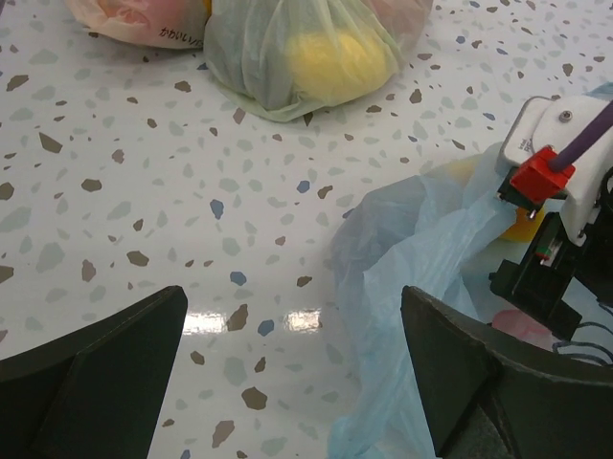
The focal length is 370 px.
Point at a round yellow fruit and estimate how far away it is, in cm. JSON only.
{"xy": [337, 67], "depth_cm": 34.1}
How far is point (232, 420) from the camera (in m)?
0.293
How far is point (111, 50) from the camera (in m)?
0.422
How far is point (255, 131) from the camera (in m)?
0.400
